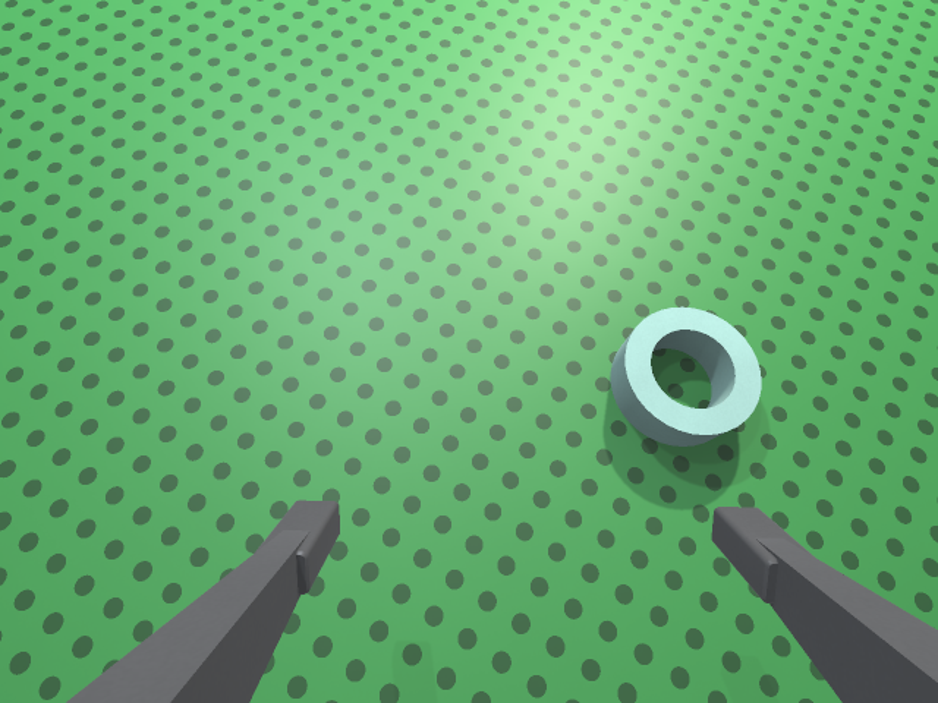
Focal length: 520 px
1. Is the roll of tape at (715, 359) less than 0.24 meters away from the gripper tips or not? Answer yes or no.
Yes.
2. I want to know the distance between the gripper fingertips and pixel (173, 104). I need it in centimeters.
27.1 centimeters.
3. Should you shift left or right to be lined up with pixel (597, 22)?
Right.
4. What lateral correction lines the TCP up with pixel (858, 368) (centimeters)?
Right: 14.9 centimeters.
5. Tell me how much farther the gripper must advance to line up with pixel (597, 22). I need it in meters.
0.216 meters.
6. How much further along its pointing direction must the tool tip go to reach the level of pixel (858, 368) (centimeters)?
11.1 centimeters.
